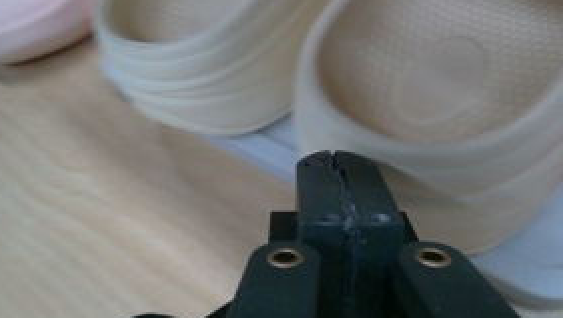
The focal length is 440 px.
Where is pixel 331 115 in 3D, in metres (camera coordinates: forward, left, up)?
(0.104, -0.012, 0.011)

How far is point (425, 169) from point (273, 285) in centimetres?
5.5

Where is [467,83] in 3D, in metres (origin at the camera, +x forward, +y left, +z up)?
(0.136, -0.059, 0.024)

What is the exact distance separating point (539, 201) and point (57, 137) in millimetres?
216

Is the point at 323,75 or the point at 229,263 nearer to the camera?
the point at 323,75

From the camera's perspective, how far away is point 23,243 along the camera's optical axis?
19.4cm

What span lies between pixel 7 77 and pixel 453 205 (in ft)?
0.87

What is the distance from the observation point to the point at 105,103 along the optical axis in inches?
9.10

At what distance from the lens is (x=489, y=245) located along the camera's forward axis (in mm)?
128

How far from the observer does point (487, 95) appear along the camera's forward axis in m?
0.13

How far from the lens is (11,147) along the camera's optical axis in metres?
0.23

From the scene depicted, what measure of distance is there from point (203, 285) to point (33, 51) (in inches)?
6.95

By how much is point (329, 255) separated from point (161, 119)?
0.390 feet

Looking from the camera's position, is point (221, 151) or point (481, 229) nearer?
point (481, 229)

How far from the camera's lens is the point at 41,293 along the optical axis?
0.584 feet

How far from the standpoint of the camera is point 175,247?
0.18 m

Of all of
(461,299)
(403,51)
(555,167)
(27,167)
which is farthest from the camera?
(27,167)

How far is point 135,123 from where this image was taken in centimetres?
21.8

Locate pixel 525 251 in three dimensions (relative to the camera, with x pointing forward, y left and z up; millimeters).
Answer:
(133, -77, -29)

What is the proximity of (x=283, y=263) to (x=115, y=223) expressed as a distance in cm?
13.9

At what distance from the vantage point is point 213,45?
145 millimetres

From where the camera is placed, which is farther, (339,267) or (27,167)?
(27,167)

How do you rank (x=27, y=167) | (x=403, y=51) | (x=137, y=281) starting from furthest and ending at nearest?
(x=27, y=167) → (x=137, y=281) → (x=403, y=51)
